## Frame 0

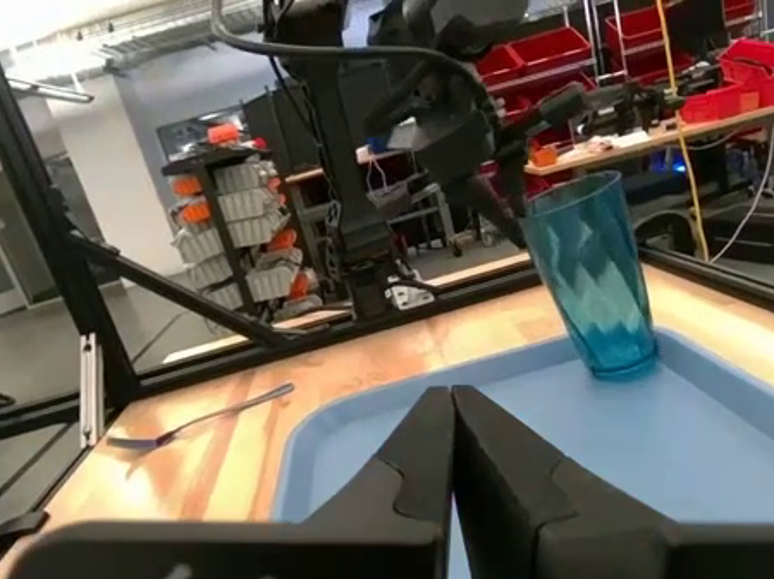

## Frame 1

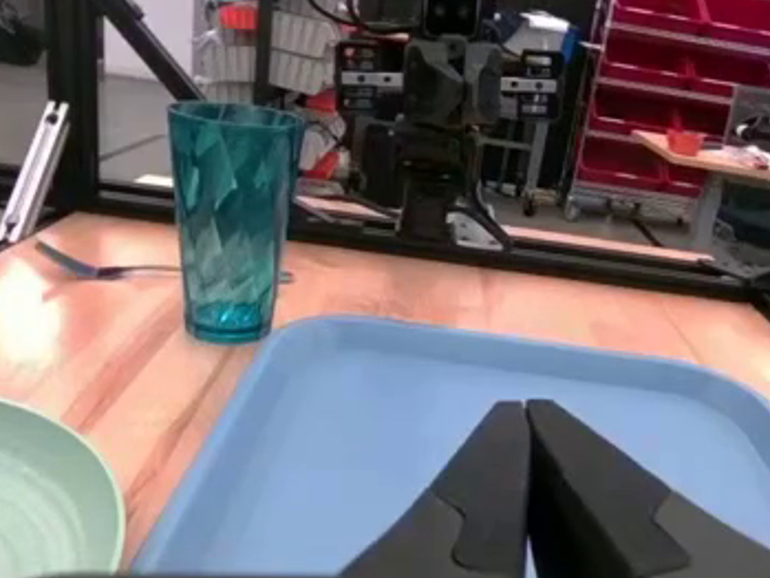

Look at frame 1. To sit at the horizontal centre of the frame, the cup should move right.
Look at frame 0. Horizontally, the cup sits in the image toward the right.
